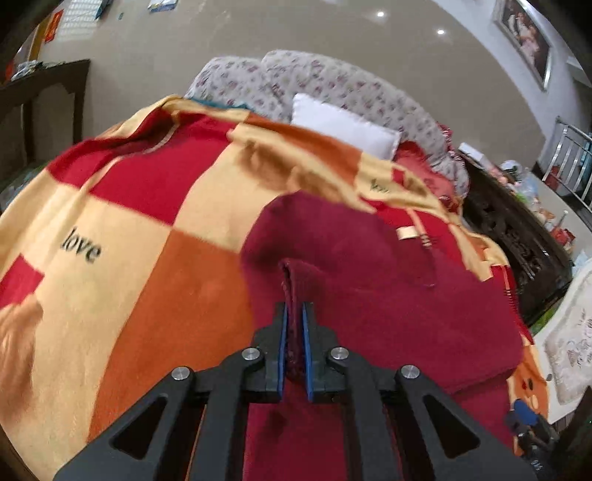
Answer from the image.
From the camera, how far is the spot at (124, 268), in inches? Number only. 5.5
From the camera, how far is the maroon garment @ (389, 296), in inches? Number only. 7.8
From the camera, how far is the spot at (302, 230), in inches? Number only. 7.9
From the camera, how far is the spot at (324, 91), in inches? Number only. 26.6
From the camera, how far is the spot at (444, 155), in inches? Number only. 33.4
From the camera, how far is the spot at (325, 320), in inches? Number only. 6.0
